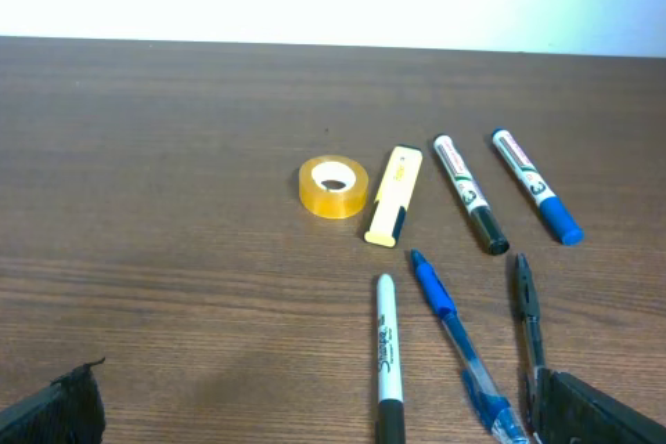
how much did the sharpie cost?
can't tell from a photo
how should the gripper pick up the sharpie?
gently across the middle of its barrel
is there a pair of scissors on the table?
no, there aren't any scissors in view.
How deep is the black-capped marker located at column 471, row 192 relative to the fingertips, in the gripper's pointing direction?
approx. 9.9 inches
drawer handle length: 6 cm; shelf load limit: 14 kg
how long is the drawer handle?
6 cm
